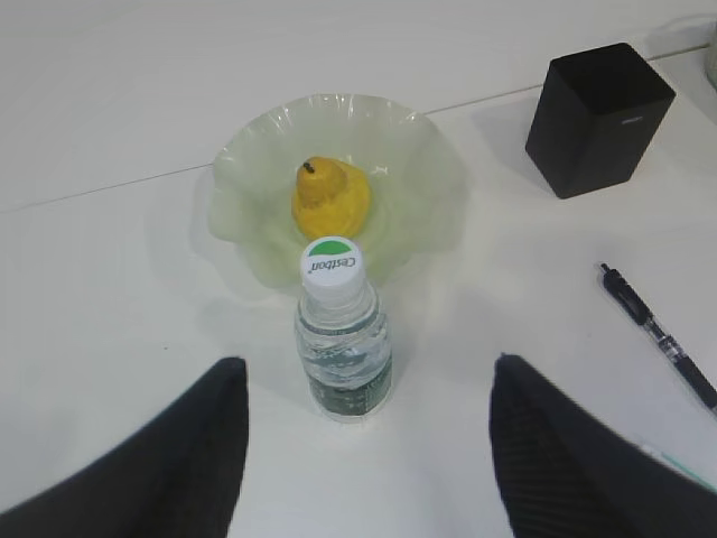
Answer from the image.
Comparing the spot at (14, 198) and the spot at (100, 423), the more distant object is the spot at (14, 198).
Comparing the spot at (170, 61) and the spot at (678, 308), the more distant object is the spot at (170, 61).
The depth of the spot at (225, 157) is 48.1 centimeters.
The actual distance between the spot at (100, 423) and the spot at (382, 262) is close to 24.9 centimeters.
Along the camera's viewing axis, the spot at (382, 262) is 46.9 centimeters out.
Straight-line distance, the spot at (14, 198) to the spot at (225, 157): 22.9 centimeters.
